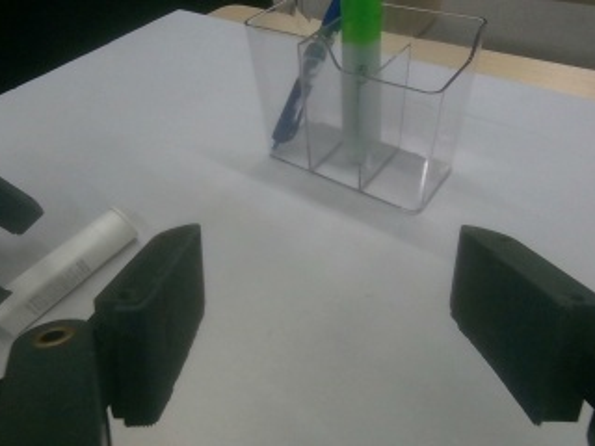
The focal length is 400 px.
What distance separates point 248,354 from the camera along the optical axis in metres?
0.205

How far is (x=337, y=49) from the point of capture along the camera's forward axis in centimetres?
25.9

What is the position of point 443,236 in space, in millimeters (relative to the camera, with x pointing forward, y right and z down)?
(248, 89, 9)

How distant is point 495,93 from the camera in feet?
1.148

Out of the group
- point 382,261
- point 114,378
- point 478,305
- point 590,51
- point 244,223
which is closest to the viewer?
point 114,378

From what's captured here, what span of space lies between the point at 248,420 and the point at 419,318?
0.326ft

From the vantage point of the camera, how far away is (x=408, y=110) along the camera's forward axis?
0.212m

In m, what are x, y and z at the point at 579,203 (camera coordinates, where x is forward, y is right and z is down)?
(0.257, 0.179, -0.012)

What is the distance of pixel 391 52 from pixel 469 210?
4.45 inches

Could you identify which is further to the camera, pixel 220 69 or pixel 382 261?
pixel 220 69

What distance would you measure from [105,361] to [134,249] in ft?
0.682

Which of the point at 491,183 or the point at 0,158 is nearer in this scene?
the point at 491,183

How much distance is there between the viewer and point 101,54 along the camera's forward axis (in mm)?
481

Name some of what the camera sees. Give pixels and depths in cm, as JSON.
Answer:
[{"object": "tube", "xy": [66, 270], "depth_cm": 23.1}]

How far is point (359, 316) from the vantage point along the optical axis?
0.215m

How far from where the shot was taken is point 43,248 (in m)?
0.269

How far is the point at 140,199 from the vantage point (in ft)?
0.965

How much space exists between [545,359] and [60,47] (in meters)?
1.145
